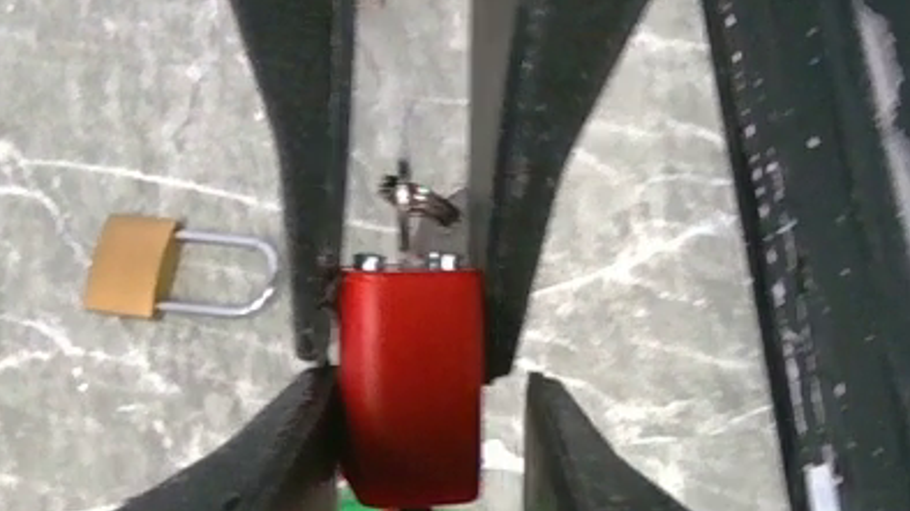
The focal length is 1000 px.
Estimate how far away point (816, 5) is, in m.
0.491
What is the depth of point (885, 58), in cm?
47.1
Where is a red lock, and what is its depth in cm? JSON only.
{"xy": [409, 308], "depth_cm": 12.7}
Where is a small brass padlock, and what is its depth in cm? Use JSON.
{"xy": [137, 255], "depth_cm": 54.8}
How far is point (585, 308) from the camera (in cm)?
48.2
